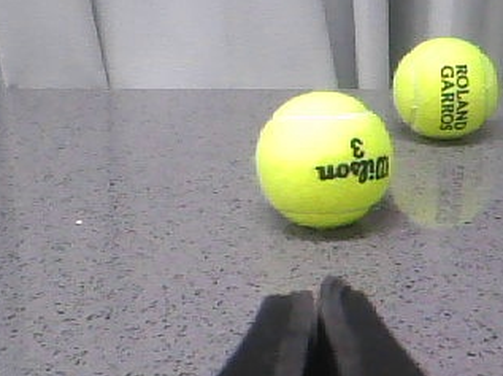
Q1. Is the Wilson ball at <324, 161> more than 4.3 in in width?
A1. No

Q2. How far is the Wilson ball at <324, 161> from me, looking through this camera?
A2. 361 mm

